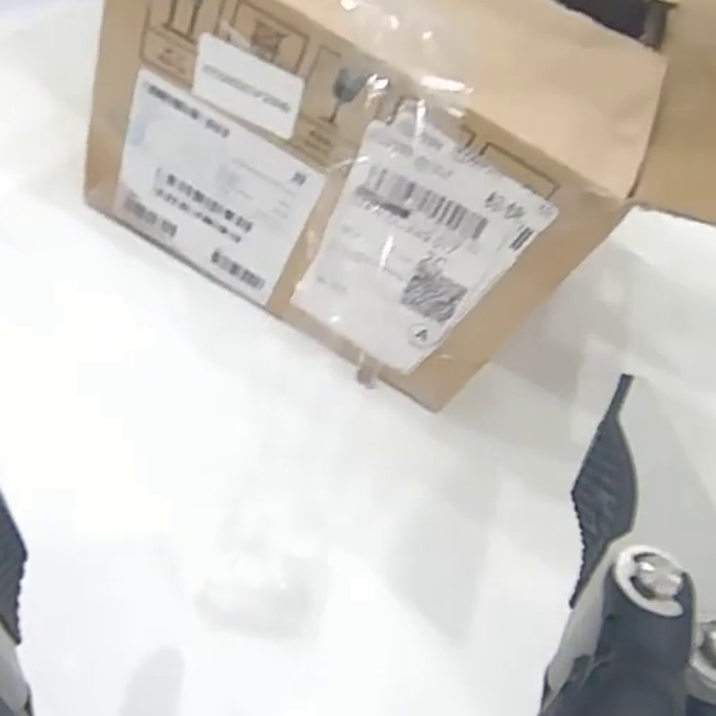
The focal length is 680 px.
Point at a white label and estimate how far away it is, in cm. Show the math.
Position in the image: (218, 194)
Edges: (125, 141), (294, 241)
Apparent size = sqrt((294 - 125)^2 + (241 - 141)^2) = 196 px
Actual size ≈ 9.9 cm
Distance from the camera = focal length * actual size / apparent size = 680 * 9.9 / 196 = 34.3 cm
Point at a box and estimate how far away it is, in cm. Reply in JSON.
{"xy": [377, 90], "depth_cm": 26.7}
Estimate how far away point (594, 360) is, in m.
0.448
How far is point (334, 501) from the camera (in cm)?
32.9
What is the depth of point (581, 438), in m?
0.404
